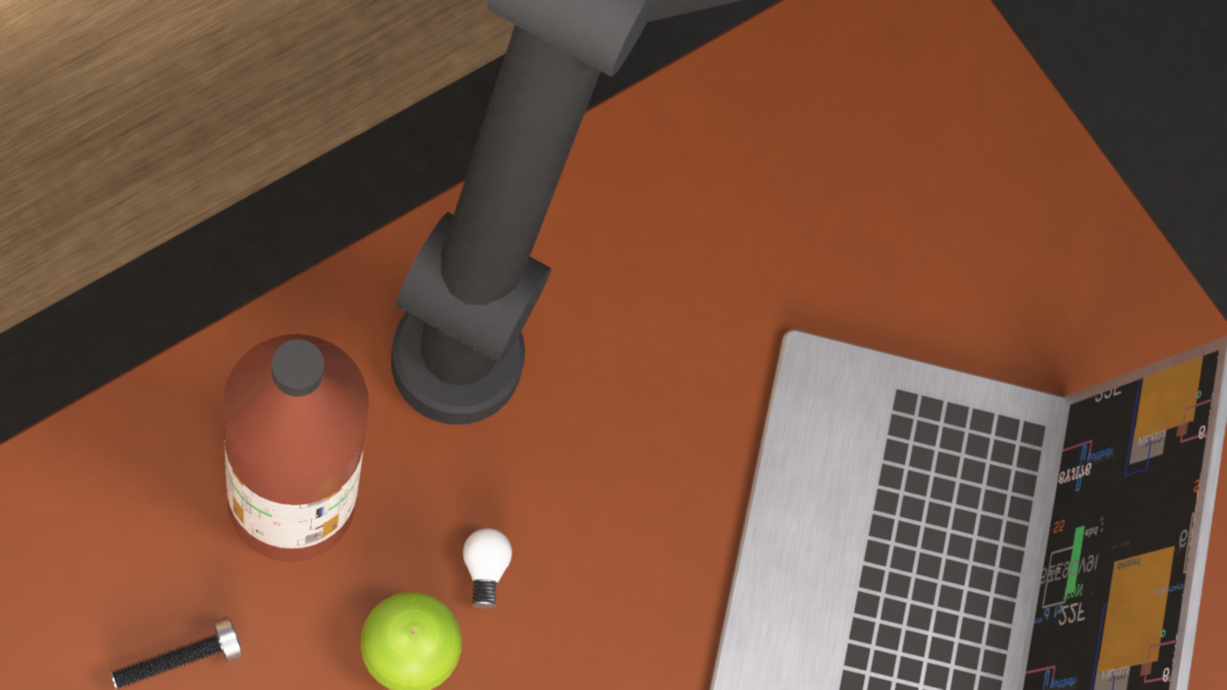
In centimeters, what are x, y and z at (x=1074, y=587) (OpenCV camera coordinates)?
(31.6, 16.6, 179.2)

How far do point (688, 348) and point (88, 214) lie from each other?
2.859 ft

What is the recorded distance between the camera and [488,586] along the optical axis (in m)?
1.78

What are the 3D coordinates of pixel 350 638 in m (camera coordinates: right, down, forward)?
(-0.179, 0.200, 1.783)

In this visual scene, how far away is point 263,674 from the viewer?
176.8 centimetres

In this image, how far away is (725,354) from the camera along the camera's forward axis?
6.172ft

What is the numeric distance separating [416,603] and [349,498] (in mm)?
87

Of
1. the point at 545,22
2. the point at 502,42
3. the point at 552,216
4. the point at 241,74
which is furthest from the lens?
the point at 502,42

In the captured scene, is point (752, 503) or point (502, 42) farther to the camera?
point (502, 42)

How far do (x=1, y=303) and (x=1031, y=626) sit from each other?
1.21 meters

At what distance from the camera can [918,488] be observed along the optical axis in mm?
1855

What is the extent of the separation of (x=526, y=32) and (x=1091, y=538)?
1.989 feet

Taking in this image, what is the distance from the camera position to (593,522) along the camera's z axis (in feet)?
6.00

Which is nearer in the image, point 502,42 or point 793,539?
point 793,539

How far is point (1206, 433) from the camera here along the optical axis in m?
1.71

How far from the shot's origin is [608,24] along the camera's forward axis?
1.38 m

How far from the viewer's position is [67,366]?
2674mm
